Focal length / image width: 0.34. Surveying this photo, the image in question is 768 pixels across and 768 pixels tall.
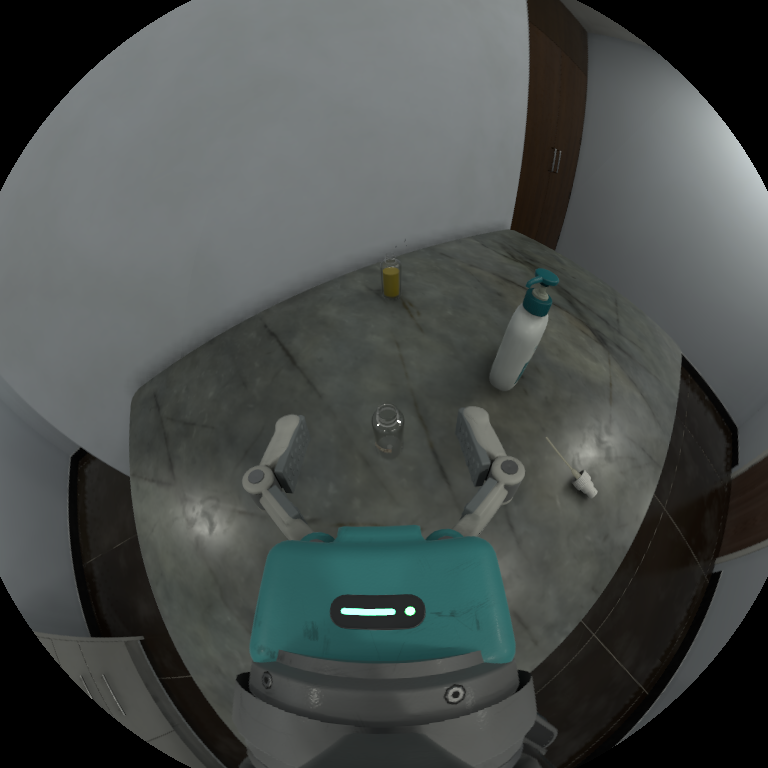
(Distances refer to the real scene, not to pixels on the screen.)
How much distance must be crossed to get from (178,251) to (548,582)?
0.689 m

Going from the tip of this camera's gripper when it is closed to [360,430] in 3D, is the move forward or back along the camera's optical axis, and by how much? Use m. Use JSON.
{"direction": "forward", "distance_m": 0.189}

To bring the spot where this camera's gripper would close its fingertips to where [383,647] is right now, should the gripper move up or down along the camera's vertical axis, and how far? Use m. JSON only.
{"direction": "down", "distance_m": 0.031}

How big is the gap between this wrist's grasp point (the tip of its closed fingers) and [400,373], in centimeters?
24.1

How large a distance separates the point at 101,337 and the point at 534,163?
224.1 centimetres

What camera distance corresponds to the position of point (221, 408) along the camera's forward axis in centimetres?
33.4

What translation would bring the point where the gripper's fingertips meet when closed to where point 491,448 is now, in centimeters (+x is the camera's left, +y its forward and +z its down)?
(-4.2, -2.9, 0.6)

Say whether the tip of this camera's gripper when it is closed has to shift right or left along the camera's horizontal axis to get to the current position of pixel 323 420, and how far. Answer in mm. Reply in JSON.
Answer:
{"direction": "left", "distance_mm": 75}

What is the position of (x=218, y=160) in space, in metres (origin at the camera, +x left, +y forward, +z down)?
(0.257, 0.234, -0.347)

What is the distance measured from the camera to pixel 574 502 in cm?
22.9

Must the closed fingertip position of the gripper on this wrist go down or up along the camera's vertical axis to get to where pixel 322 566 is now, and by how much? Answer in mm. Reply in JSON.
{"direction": "down", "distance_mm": 22}

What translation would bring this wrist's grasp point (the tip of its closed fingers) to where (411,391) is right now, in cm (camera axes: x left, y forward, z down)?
(-3.7, 21.9, -0.9)

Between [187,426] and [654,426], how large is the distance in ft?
2.532

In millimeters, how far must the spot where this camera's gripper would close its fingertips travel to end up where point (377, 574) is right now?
77

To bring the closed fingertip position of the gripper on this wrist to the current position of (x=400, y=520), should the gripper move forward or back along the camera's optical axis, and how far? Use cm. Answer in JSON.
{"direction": "forward", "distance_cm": 12.3}

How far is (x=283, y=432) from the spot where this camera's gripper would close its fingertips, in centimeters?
4.4

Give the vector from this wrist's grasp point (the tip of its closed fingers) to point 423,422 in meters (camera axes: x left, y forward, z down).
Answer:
(-0.049, 0.191, 0.028)

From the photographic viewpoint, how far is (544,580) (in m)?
0.182

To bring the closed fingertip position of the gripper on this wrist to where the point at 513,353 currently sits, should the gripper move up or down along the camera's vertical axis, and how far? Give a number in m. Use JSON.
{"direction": "up", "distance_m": 0.053}

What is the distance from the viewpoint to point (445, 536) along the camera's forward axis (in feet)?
0.202
